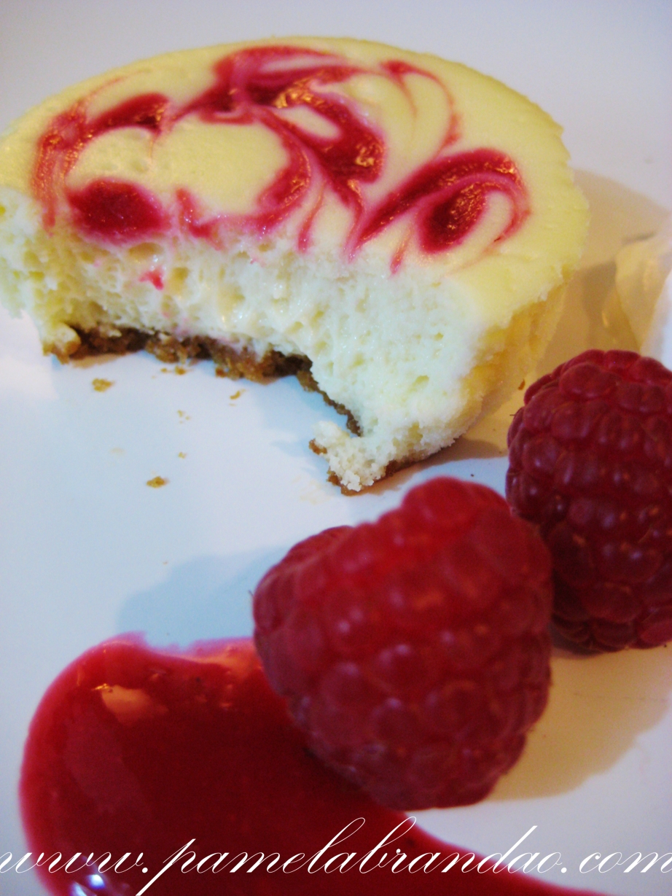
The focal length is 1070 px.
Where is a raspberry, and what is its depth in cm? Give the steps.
Position in the image: (415, 644)
Edges: (383, 803), (447, 480)
Apparent size = √((447 - 383)² + (803 - 480)²) = 329 px
Physical size ≈ 2.1 cm
Depth = focal length · physical size / apparent size = 1070 · 2.1 / 329 = 6.8 cm
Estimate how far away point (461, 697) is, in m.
0.07
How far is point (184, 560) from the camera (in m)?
0.09
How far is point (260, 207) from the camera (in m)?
0.10
